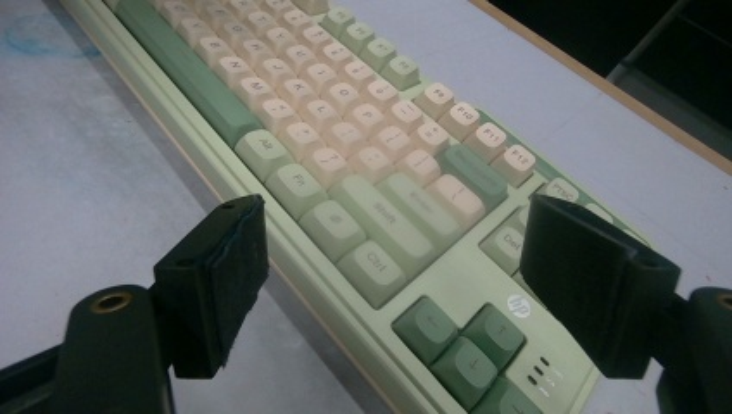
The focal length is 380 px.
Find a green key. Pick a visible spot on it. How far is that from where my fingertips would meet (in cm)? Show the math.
Where the fingertips would meet: pixel (394, 228), depth ~ 11.2 cm
Green key: pixel (463, 164), depth ~ 18.3 cm
Forward = object depth - fingertip depth = 18.3 - 11.2 = 7.1 cm
Right of the fingertips ~ 3.9 cm
Down from the fingertips ~ -2.7 cm
Straight-line distance = sqrt(forward**2 + right**2 + down**2) = sqrt(7.1**2 + 3.9**2 + (-2.7)**2) = 8.5 cm
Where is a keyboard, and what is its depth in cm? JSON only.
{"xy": [308, 121], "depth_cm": 18.4}
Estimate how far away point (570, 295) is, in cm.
8.3
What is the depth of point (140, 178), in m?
0.168
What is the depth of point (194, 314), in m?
0.065
